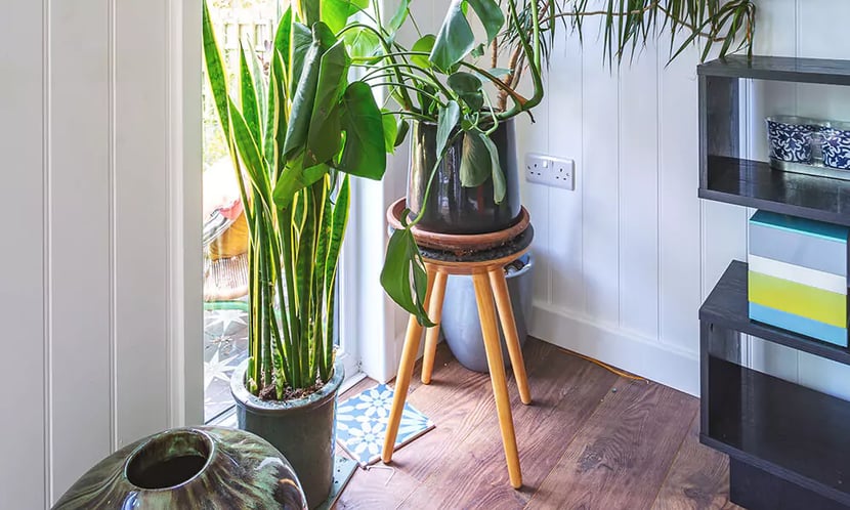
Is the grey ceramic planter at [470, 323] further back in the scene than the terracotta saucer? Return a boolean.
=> true
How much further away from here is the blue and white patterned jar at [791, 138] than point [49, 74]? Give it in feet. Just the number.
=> 1.4
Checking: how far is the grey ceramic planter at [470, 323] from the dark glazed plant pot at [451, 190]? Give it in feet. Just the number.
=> 2.1
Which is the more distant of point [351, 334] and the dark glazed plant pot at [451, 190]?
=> point [351, 334]
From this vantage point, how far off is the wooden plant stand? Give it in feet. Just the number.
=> 6.5
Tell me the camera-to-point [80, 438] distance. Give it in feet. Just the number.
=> 5.5
